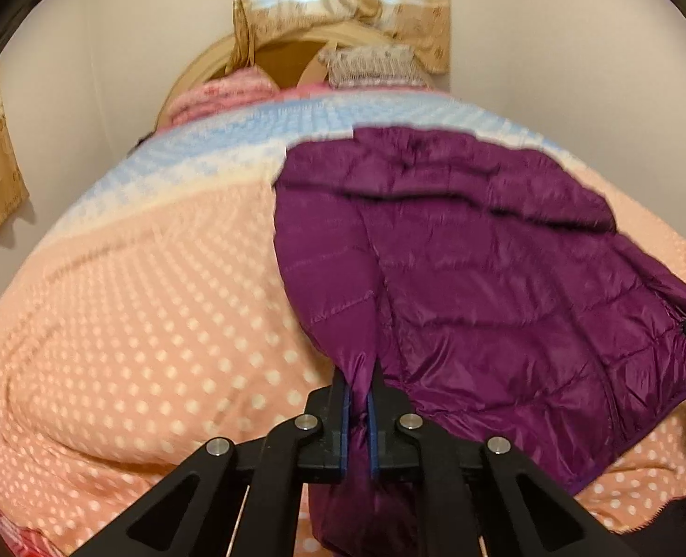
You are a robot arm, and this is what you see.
The scene depth at the spot at (x=408, y=364) is 15.7 centimetres.
Seen from the camera, the spot at (x=546, y=197) lies at a depth of 28.2 centimetres.
The spot at (x=408, y=364) lies at a distance from the spot at (x=114, y=263) of about 37.1 centimetres.
Measured from the camera, the spot at (x=533, y=331) is 17.1 centimetres away.
Between the spot at (x=546, y=197) and the spot at (x=364, y=242), the distance is 25.1 centimetres.
